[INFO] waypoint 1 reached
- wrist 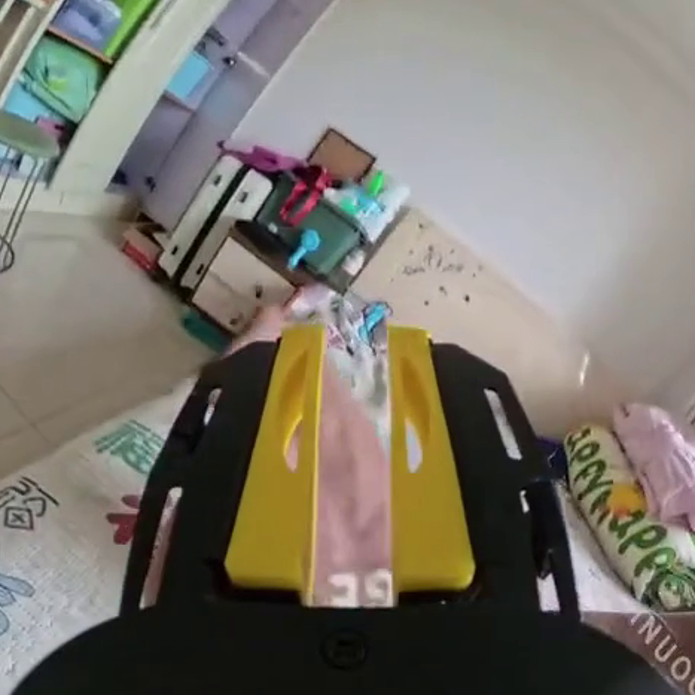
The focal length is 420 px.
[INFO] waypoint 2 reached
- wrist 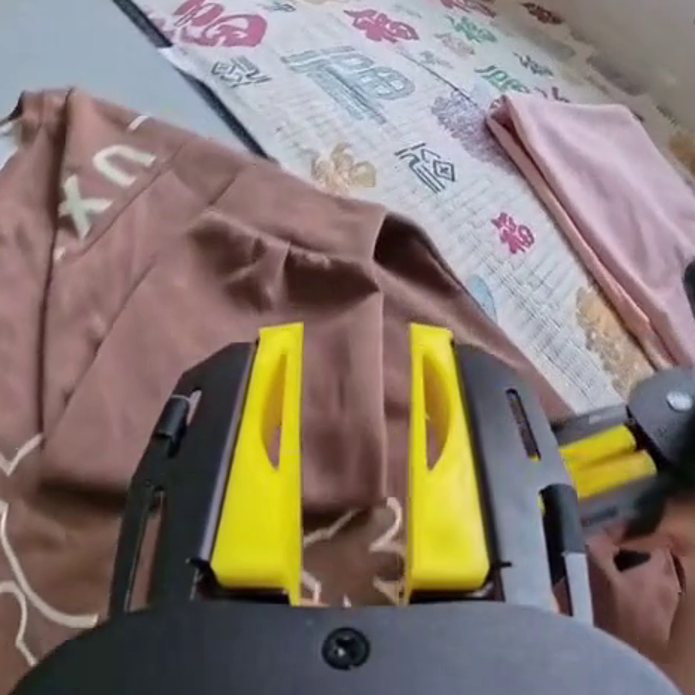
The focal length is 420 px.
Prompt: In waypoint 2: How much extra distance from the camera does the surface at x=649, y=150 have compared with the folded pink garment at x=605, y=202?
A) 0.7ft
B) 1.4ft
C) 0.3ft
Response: C) 0.3ft

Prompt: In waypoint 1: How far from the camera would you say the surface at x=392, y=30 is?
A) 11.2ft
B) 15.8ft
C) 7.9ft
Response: C) 7.9ft

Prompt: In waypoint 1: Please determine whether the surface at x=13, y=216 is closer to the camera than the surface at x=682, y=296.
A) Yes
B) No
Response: A) Yes

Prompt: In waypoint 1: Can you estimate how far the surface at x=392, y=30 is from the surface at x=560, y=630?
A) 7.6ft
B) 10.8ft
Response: B) 10.8ft

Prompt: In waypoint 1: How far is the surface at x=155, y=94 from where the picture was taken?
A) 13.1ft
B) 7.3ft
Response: B) 7.3ft

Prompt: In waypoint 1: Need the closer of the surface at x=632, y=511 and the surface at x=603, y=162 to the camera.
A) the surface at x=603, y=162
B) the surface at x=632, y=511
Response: B) the surface at x=632, y=511

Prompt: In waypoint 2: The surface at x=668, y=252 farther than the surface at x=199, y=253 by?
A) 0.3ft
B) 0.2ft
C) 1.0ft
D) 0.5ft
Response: D) 0.5ft

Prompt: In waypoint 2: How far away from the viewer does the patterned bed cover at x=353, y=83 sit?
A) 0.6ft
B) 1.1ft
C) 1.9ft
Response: C) 1.9ft

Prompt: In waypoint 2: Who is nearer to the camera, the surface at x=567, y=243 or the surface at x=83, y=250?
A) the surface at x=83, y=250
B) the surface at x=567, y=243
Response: A) the surface at x=83, y=250

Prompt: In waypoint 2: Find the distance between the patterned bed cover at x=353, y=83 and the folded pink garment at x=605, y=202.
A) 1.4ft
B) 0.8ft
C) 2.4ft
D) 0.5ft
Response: A) 1.4ft

